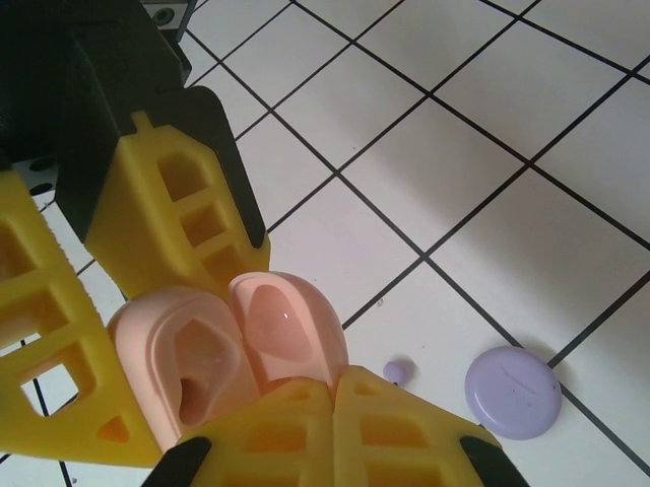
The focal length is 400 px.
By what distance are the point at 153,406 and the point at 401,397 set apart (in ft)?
0.154

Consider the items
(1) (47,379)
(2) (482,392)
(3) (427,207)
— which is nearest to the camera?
(2) (482,392)

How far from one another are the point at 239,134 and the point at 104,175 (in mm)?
299

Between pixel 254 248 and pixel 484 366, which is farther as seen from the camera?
pixel 484 366

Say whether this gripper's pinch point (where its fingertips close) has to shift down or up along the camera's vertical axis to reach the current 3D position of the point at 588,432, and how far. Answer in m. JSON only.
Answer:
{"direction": "down", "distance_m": 0.066}

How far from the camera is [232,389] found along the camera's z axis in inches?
3.29

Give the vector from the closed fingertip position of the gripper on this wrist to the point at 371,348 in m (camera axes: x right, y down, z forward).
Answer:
(0.029, 0.032, 0.171)

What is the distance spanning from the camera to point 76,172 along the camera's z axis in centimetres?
9.2

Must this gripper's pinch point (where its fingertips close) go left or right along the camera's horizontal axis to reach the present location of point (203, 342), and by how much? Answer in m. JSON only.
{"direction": "left", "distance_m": 0.026}

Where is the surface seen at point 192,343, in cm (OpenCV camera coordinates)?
(-2.6, 1.9, 7.8)

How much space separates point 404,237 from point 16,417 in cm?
25.0

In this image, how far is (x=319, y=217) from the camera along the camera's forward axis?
0.312 meters

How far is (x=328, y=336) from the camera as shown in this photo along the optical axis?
0.083 m

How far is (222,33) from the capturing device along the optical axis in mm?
429

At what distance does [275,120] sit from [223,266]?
0.293 m

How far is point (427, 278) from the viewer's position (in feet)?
0.890

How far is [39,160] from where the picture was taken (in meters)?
0.092

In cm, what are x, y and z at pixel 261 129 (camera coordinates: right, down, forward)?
(-5.7, -10.7, 36.3)

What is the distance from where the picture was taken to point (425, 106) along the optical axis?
32.4 cm

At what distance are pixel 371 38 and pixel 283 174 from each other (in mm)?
156

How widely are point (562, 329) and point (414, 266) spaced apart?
96 millimetres

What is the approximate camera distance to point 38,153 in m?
0.089

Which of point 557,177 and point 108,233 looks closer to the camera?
point 108,233

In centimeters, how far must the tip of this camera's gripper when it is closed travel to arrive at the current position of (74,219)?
8.1

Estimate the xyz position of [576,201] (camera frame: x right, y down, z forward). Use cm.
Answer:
(16.6, -3.1, 26.3)

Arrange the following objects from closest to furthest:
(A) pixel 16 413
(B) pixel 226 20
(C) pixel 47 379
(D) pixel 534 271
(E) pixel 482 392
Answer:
1. (A) pixel 16 413
2. (E) pixel 482 392
3. (D) pixel 534 271
4. (C) pixel 47 379
5. (B) pixel 226 20

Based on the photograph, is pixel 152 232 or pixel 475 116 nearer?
pixel 152 232
